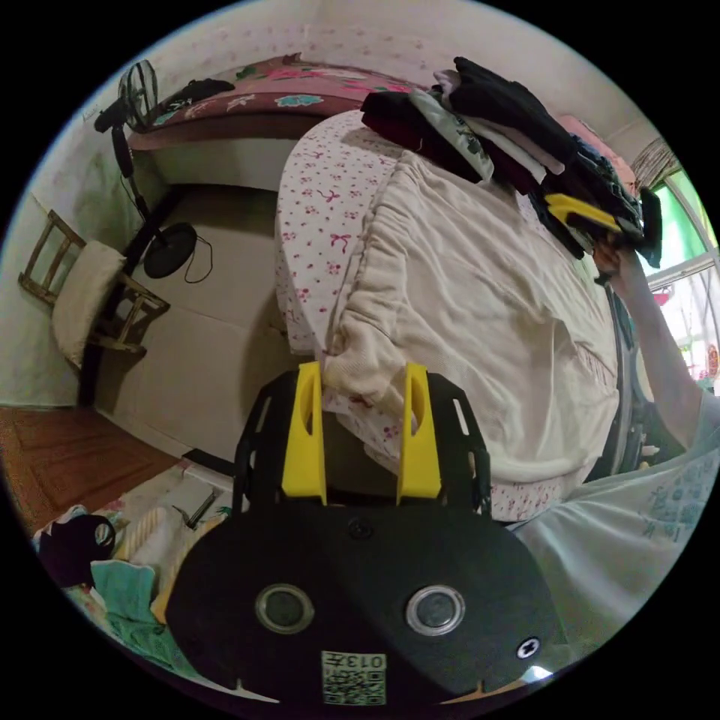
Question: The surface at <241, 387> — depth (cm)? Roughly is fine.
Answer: About 76 centimetres.

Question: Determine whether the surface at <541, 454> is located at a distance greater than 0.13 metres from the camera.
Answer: Yes.

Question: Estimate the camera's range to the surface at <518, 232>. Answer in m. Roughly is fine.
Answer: About 0.29 metres.

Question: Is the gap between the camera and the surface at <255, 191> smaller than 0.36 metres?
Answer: No.

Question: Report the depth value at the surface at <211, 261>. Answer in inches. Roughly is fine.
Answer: About 30 inches.

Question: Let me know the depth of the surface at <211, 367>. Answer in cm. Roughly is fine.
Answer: About 73 centimetres.

